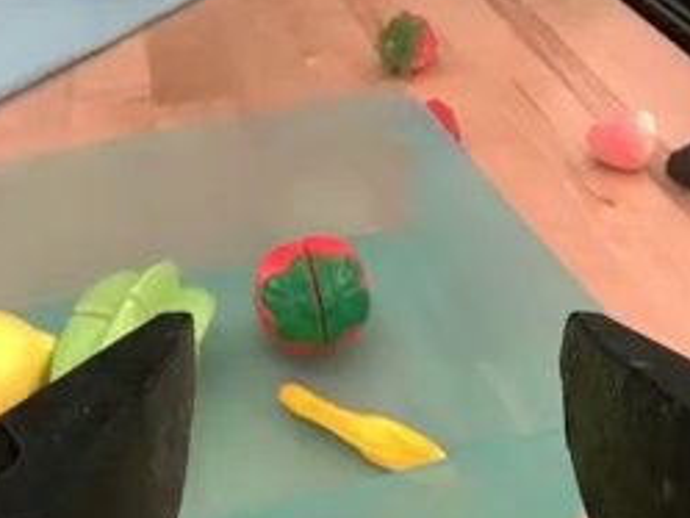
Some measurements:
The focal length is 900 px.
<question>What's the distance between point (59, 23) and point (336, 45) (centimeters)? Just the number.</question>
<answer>18.5</answer>
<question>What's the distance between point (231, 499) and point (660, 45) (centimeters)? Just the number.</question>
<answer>41.4</answer>
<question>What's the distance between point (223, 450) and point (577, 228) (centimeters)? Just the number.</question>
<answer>19.5</answer>
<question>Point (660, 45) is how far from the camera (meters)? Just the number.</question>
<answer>0.562</answer>
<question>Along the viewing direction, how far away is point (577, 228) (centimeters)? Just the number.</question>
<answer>41.2</answer>
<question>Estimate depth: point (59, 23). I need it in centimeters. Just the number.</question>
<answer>57.5</answer>
